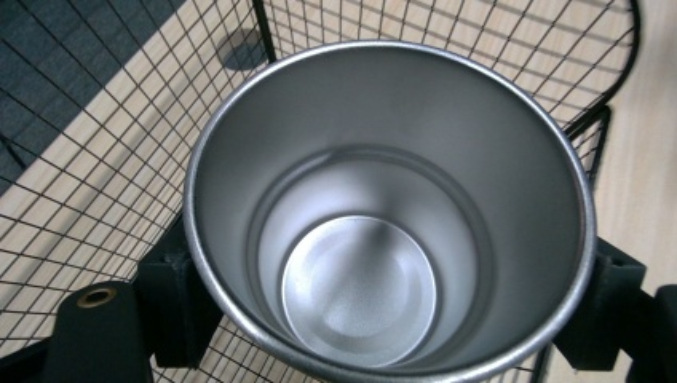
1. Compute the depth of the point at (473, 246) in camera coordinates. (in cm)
Roughly 10.2 cm.
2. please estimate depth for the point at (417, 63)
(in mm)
Roughly 88 mm.
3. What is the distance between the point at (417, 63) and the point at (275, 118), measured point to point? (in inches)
Roughly 1.5 in.
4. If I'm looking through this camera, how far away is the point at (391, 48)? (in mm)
Roughly 86 mm.
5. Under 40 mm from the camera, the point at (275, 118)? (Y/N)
N.
